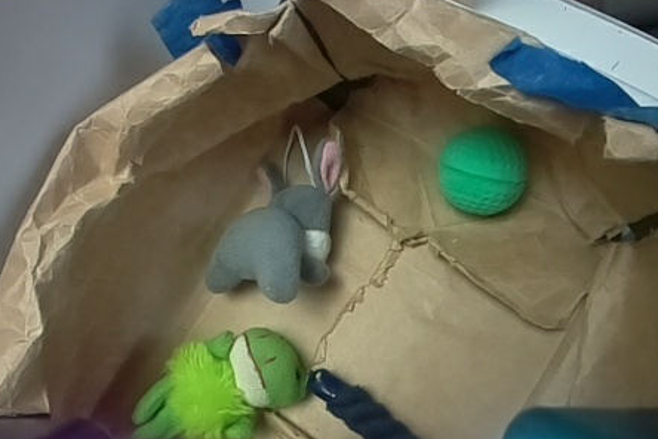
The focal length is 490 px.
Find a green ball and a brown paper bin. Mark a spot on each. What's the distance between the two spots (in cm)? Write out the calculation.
Green ball: pixel (483, 171), depth ~ 21.2 cm
Brown paper bin: pixel (100, 171), depth ~ 18.7 cm
Gap across the image ~ 15.8 cm
Depth gap = 21.2 - 18.7 = 2.5 cm
Distance = sqrt(gap across the image**2 + depth gap**2) = sqrt(15.8**2 + 2.5**2) = 16.0 cm
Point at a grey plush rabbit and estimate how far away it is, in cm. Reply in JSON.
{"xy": [276, 241], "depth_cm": 20.9}
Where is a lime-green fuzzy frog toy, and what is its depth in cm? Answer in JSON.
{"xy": [218, 389], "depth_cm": 20.9}
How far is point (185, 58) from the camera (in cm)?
17.2
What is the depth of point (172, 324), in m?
0.25
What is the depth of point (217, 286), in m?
0.23
